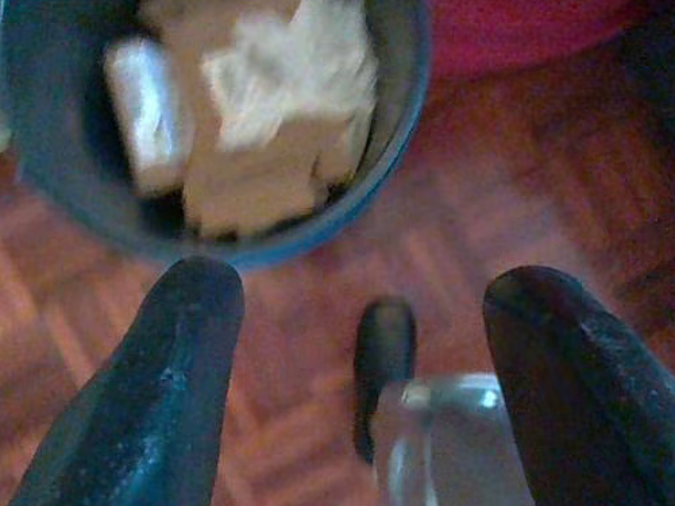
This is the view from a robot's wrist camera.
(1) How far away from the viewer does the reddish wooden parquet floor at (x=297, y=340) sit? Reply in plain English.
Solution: Estimated at 64.3 centimetres.
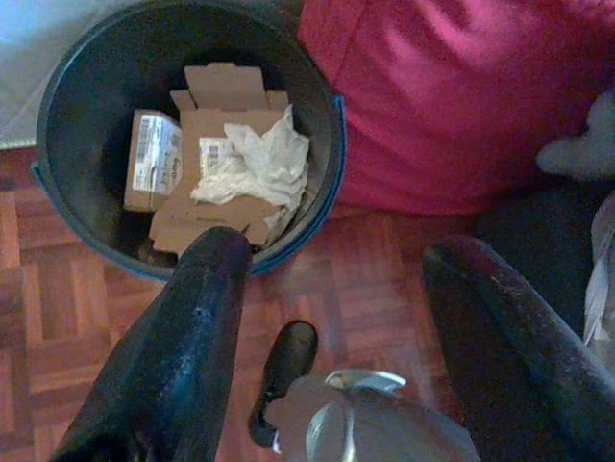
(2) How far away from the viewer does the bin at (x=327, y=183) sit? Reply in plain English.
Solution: Estimated at 39.2 centimetres.
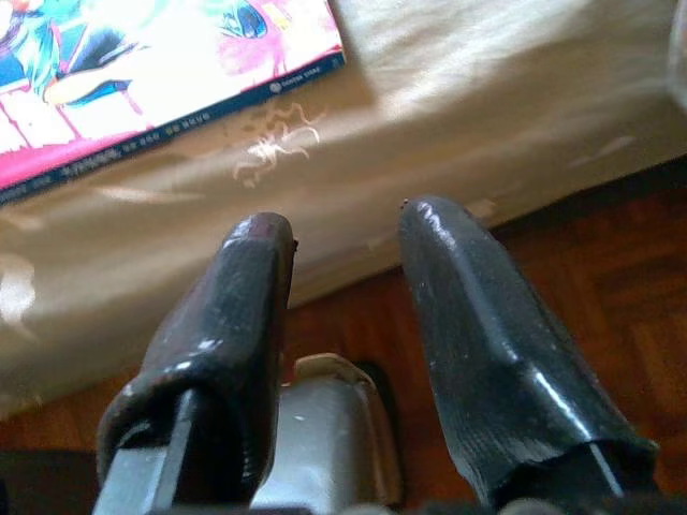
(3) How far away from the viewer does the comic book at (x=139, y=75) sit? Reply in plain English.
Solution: Estimated at 20.9 centimetres.
